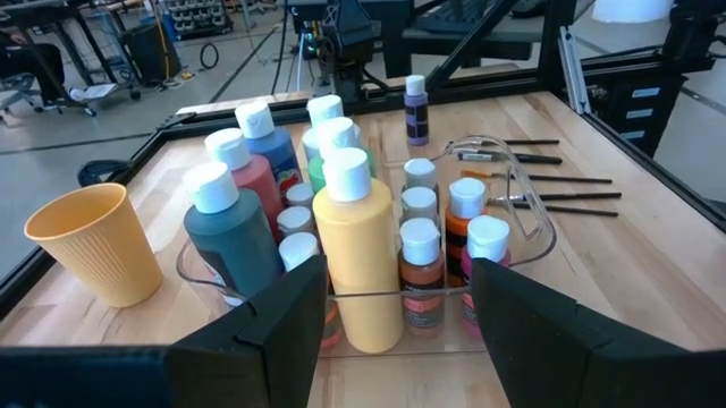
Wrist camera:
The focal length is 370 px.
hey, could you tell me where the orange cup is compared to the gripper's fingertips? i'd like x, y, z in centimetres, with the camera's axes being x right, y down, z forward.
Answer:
-24.1, 5.2, 23.9
